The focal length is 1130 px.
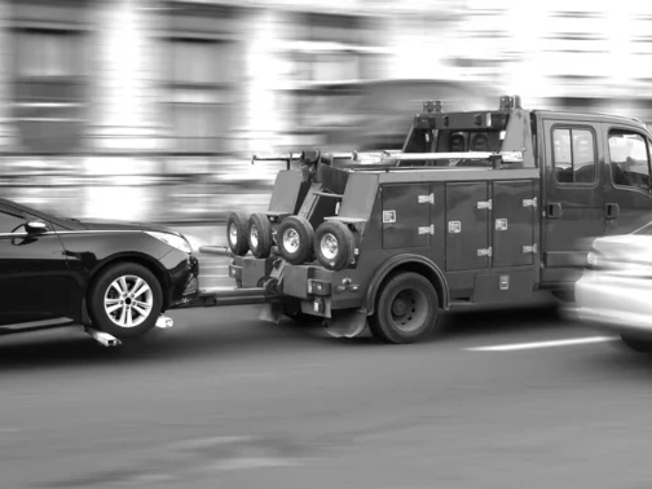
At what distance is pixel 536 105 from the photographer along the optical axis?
19.8 m

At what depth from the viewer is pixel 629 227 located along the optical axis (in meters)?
11.3

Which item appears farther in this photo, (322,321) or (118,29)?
(118,29)

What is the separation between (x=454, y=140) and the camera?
11.8 metres

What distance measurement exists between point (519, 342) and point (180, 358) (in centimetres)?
308

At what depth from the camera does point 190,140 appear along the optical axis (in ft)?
56.1

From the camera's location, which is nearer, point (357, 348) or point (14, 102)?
point (357, 348)

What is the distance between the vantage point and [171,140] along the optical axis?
55.1 feet

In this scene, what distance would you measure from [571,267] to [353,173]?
2527mm

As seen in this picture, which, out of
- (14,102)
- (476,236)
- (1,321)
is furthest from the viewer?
(14,102)

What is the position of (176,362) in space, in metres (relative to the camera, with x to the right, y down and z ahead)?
(-1.23, 0.98, 9.37)

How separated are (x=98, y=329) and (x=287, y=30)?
9263 millimetres

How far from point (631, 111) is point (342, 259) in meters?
13.0

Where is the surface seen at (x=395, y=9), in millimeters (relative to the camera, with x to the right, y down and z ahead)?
(1114, -3779, 18268)

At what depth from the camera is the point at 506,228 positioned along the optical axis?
10.5 m

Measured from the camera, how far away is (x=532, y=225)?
10645 mm

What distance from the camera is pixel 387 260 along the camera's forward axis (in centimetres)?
984

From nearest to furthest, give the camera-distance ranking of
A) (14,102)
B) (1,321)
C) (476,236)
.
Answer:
(1,321) < (476,236) < (14,102)

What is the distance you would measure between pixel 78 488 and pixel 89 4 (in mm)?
11349

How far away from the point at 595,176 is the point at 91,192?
7741 millimetres

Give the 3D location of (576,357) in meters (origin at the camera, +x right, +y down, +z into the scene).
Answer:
(2.09, 0.94, 9.47)

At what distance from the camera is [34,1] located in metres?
15.6

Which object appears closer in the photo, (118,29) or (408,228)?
(408,228)
